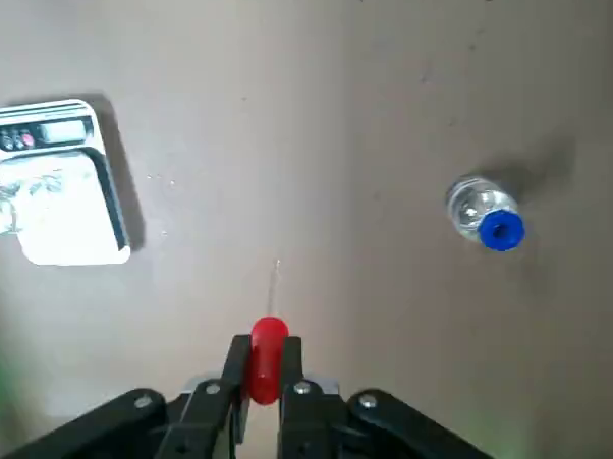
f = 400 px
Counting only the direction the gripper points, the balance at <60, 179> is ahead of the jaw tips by 319 mm.
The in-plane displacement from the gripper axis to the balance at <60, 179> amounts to 266 mm to the left and 62 mm up.
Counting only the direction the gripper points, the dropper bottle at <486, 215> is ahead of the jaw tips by 195 mm.
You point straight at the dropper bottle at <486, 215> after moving 180 mm to the right and 33 mm up.
